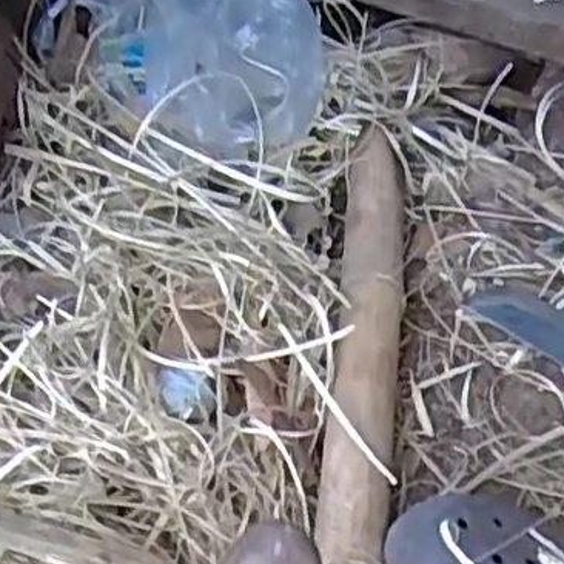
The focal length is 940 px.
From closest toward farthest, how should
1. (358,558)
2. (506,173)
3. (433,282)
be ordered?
(358,558) → (433,282) → (506,173)

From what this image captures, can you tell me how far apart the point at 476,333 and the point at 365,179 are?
0.491 feet

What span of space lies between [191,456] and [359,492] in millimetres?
110

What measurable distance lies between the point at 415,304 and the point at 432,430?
115 mm

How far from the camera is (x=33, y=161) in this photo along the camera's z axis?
2.570 feet

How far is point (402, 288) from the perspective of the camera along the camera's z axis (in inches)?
27.60

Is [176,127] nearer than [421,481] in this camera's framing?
No

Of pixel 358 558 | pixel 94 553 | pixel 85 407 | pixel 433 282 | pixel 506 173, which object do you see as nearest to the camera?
pixel 94 553

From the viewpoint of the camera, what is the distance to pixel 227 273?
0.671 metres

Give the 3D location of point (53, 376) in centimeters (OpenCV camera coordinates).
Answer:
(-15.0, 6.2, 61.0)

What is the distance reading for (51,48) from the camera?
2.738 ft

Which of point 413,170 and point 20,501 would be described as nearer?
point 20,501

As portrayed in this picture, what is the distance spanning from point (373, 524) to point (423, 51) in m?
0.500

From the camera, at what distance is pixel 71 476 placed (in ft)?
1.850

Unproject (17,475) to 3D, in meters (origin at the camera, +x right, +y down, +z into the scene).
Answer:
(-0.164, 0.120, 0.574)

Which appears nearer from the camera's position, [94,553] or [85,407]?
[94,553]

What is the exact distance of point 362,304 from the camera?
66.8 centimetres

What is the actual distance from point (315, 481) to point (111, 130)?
0.358 m

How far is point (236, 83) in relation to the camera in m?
0.744

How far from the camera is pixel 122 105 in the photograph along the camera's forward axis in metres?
0.807

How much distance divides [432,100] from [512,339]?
259mm

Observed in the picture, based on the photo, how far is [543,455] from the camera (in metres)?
0.649

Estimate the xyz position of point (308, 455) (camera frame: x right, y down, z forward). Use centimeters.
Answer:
(1.7, 11.2, 60.1)
